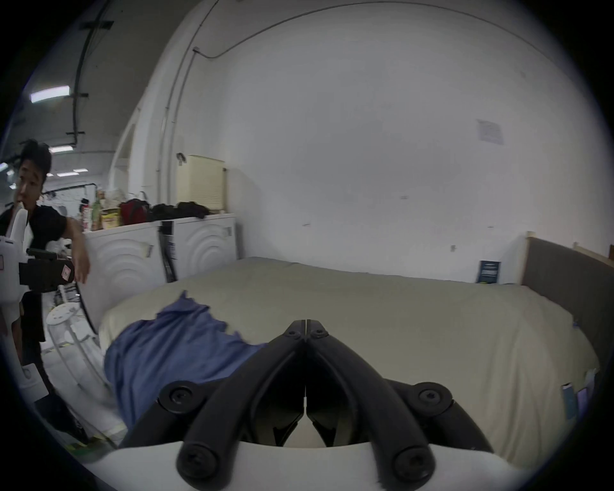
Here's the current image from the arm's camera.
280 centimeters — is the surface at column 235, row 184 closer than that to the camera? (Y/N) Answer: Y
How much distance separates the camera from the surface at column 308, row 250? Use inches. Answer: Roughly 52.3 inches from the viewpoint.
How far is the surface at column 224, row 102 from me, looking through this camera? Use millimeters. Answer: Looks like 1484 millimeters.
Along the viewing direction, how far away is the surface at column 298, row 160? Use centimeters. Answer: Around 124.6 centimeters.
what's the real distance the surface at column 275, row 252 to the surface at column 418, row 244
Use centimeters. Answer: They're about 105.5 centimeters apart.
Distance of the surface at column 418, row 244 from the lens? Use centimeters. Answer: That's 99.1 centimeters.
